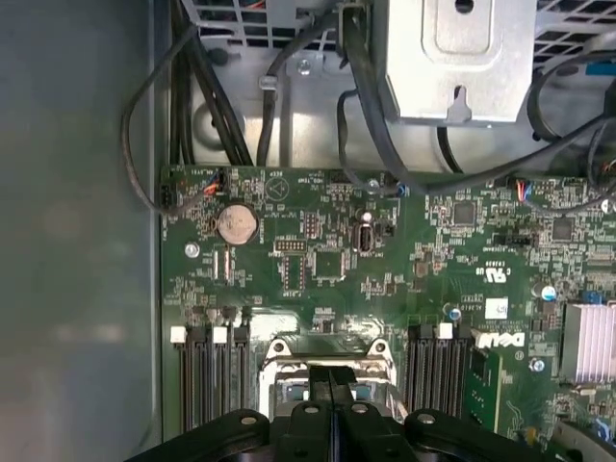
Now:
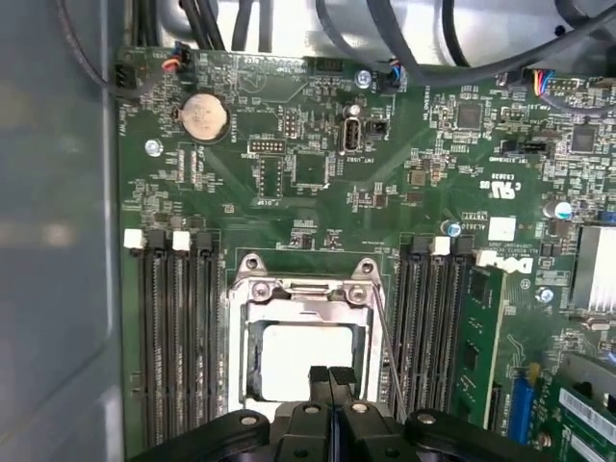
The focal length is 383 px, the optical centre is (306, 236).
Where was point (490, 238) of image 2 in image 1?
[486, 316]
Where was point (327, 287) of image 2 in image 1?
[346, 366]
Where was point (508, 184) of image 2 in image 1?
[500, 270]
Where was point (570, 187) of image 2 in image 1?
[553, 270]
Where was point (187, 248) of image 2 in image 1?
[224, 341]
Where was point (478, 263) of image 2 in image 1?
[478, 344]
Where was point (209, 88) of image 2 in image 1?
[239, 197]
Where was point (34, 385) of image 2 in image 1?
out of view
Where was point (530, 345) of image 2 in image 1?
[527, 409]
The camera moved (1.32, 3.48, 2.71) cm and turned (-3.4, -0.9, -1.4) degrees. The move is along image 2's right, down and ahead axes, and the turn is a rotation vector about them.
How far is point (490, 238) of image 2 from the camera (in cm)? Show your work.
Same point in image 1: (486, 316)
Lens distortion: small
With the camera's turn undone = (486, 316) rotated by (3.4, 0.9, 1.4) degrees = (490, 297)
Parallax in y = 297 - 238 = 59 px
Pixels from centre = 297 - 236 = 61 px
Depth = (focal length · move down - pixels from centre · move ahead) / parallax = (383 · 3.48 - 61 · 2.71) / 59 = (1332.84 - 165.31) / 59 = 1167.53 / 59 = 19.8 cm
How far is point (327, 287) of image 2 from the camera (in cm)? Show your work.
Same point in image 1: (346, 366)
Lens distortion: small
With the camera's turn undone = (346, 366) rotated by (3.4, 0.9, 1.4) degrees = (348, 342)
Parallax in y = 342 - 287 = 55 px
Pixels from centre = 342 - 236 = 106 px
Depth = (focal length · move down - pixels from centre · move ahead) / parallax = (383 · 3.48 - 106 · 2.71) / 55 = (1332.84 - 287.26) / 55 = 1045.58 / 55 = 19.0 cm
